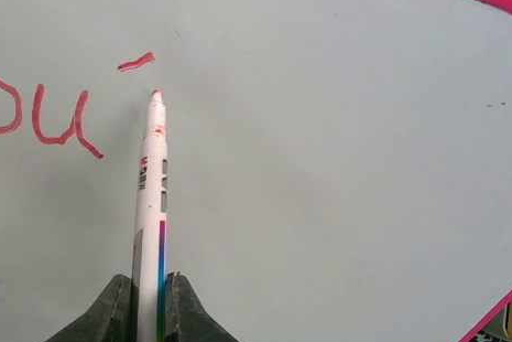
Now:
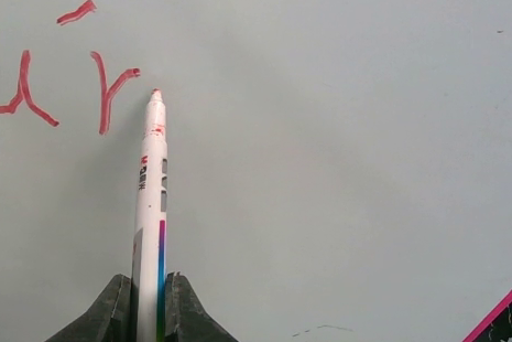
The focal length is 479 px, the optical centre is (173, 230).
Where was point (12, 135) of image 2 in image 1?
[59, 163]
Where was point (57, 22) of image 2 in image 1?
[118, 69]
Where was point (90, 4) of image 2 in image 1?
[150, 56]
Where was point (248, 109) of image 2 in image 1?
[274, 154]
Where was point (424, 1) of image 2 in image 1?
[431, 75]
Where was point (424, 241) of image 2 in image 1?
[410, 274]
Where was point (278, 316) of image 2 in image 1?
[275, 337]
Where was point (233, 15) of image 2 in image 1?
[273, 74]
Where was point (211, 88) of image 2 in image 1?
[245, 134]
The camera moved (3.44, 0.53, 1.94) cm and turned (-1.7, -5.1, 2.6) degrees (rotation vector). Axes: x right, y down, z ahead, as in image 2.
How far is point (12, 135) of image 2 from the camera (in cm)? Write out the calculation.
Match in image 1: (59, 163)
Lens distortion: small
With the camera's turn undone = (59, 163) rotated by (1.7, 5.1, -2.6) degrees = (100, 154)
Parallax in x = 100 - 12 = 88 px
Pixels from centre = 100 - 173 = -73 px
Depth = (focal length · move right - pixels from centre · move ahead) / parallax = (479 · 3.44 - (-73) · 1.94) / 88 = (1647.76 - (-141.62)) / 88 = 1789.38 / 88 = 20.3 cm
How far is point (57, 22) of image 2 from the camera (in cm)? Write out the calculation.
Match in image 1: (118, 69)
Lens distortion: small
With the camera's turn undone = (118, 69) rotated by (1.7, 5.1, -2.6) degrees = (153, 56)
Parallax in x = 153 - 57 = 96 px
Pixels from centre = 153 - 173 = -20 px
Depth = (focal length · move right - pixels from centre · move ahead) / parallax = (479 · 3.44 - (-20) · 1.94) / 96 = (1647.76 - (-38.8)) / 96 = 1686.56 / 96 = 17.6 cm
